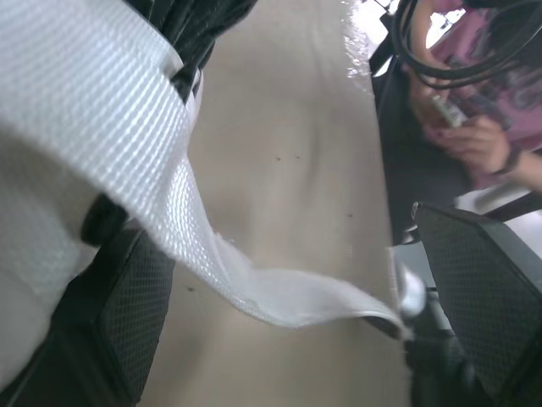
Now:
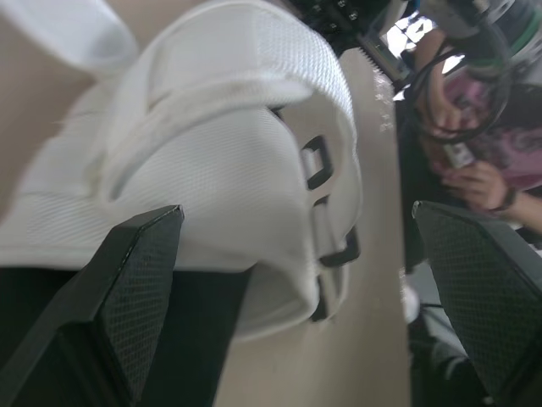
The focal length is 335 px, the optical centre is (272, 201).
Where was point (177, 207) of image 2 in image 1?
moved
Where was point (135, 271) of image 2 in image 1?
on the gripper
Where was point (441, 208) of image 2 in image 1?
on the gripper
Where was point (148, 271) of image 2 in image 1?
on the gripper
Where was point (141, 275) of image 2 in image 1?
on the gripper
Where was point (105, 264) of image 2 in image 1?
on the gripper
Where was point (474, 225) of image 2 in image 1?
on the gripper
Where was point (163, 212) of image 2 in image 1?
moved
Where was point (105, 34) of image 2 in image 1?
out of view
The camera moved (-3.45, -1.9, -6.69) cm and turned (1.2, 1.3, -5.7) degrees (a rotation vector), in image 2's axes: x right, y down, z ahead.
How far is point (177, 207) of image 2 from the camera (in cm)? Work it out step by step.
Same point in image 1: it moved, so can't triangulate
Estimated depth: about 9.1 cm
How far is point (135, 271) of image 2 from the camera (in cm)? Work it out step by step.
Same point in image 1: it moves with the camera, so can't triangulate
Estimated depth: about 6.8 cm
